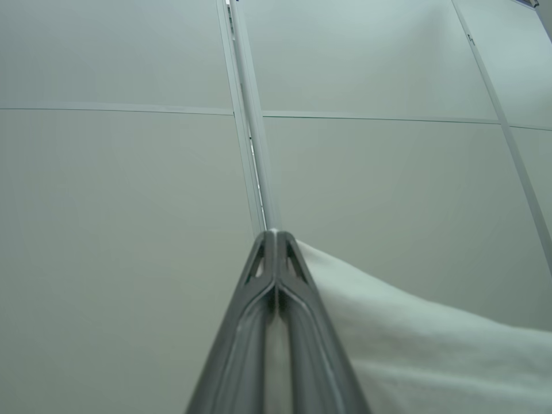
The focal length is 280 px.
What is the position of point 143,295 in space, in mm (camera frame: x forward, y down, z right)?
(551, 175, -261)

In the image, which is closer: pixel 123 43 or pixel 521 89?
pixel 123 43

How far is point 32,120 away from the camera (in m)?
0.573

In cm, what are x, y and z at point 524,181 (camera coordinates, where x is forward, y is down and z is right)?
(84.9, -8.0, 78.2)

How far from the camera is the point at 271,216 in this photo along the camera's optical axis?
0.670 metres

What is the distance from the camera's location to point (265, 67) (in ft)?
2.533

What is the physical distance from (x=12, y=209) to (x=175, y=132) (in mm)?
345

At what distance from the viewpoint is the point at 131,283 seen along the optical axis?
21.68 inches

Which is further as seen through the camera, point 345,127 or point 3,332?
point 345,127

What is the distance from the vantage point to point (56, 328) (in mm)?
490

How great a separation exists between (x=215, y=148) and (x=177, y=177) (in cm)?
11.4

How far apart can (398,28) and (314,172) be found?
24.85 inches

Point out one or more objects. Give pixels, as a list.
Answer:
- garment (459, 357)

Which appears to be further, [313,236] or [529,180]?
[529,180]

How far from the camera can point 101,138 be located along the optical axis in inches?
23.84

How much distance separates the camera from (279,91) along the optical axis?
772 mm

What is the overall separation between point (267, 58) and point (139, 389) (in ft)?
2.713

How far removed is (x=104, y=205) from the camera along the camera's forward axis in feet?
1.880
